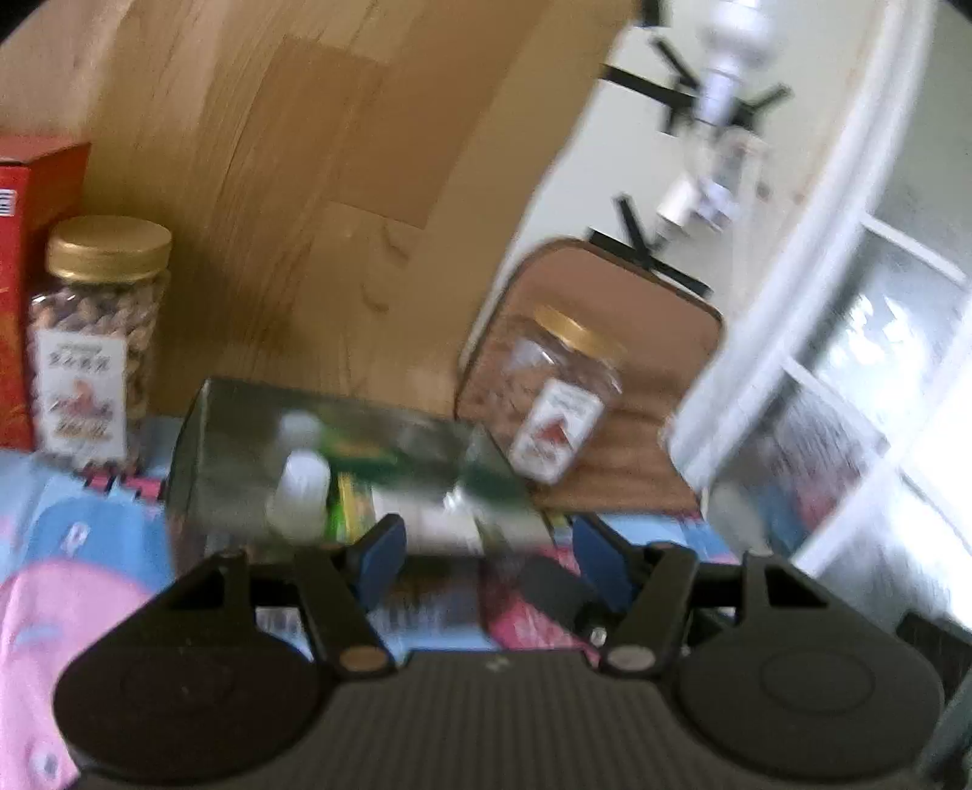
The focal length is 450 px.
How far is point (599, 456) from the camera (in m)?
0.55
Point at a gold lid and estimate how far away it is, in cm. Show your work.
Pixel: (575, 335)
Opposite edges: (534, 313), (621, 359)
Apparent span = sqrt((621 - 534)^2 + (359 - 313)^2) = 98 px
Real span ≈ 8.7 cm
Depth = focal length * real span / apparent span = 450 * 8.7 / 98 = 39.9 cm
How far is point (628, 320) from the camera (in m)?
0.49
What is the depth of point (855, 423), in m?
0.47
